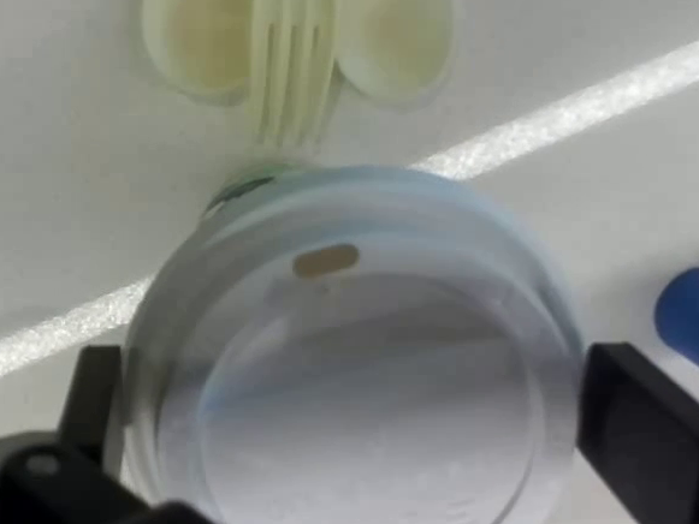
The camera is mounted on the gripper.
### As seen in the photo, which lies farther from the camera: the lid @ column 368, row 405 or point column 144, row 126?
Point column 144, row 126.

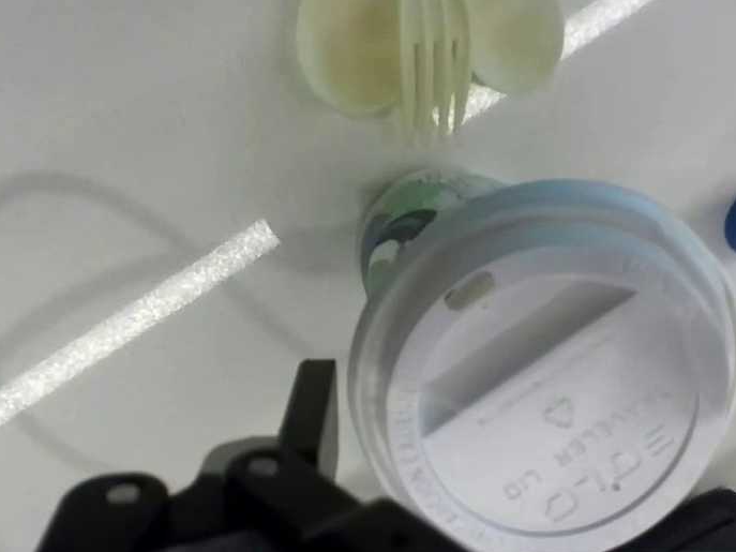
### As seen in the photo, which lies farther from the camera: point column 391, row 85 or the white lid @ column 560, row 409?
Point column 391, row 85.

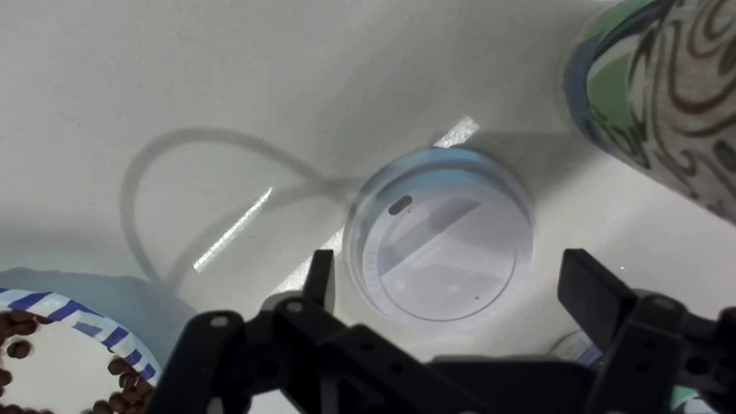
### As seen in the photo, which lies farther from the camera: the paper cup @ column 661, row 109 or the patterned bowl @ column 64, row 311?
The patterned bowl.

